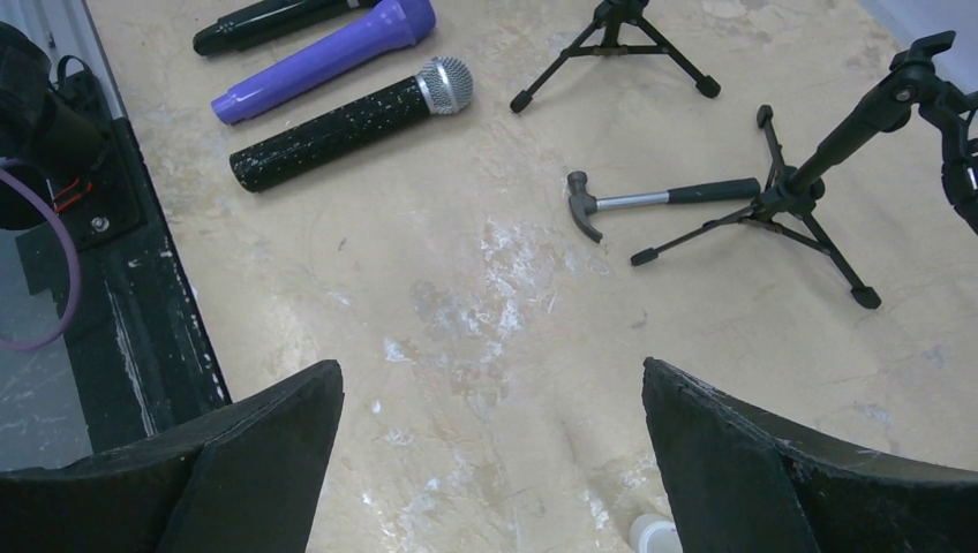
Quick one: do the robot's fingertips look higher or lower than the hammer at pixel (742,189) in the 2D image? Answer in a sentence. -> In the 2D image, the robot's fingertips appear lower than the hammer at pixel (742,189).
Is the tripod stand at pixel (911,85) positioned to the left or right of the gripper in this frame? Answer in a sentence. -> Horizontally, the tripod stand at pixel (911,85) is offset from the gripper to the right.
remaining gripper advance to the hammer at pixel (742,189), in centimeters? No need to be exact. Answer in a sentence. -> Projected onto the approach axis, the distance from the fingertips to the hammer at pixel (742,189) comes to 27 cm.
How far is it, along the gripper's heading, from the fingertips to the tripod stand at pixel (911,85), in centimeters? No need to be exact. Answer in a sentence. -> The fingertips would come level with the tripod stand at pixel (911,85) after a forward move of 17 cm.
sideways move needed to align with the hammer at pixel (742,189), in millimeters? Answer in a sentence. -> The lateral shift required before the jaws line up with the hammer at pixel (742,189) is 215 mm right.
